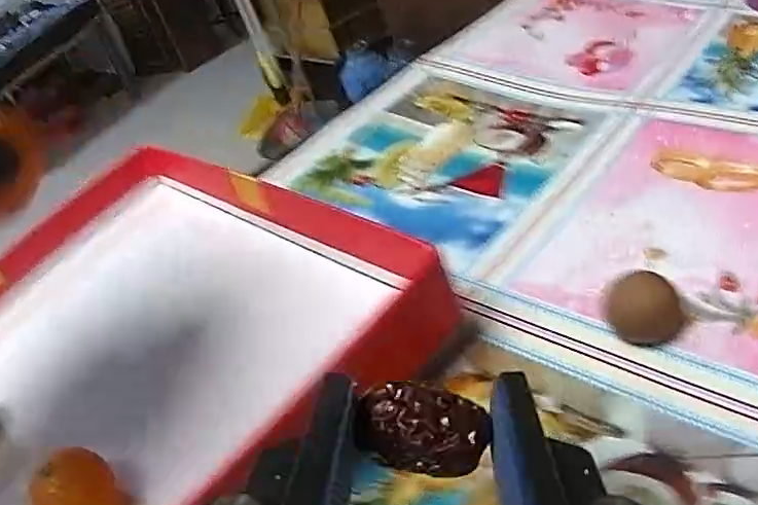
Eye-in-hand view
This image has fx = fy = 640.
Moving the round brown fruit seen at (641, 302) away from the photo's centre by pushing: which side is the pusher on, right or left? left
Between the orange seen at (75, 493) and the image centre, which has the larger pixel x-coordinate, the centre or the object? the centre
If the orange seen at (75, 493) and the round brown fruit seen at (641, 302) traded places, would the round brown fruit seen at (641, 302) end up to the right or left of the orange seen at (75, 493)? left
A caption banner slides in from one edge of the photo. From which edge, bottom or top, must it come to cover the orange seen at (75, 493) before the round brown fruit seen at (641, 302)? bottom
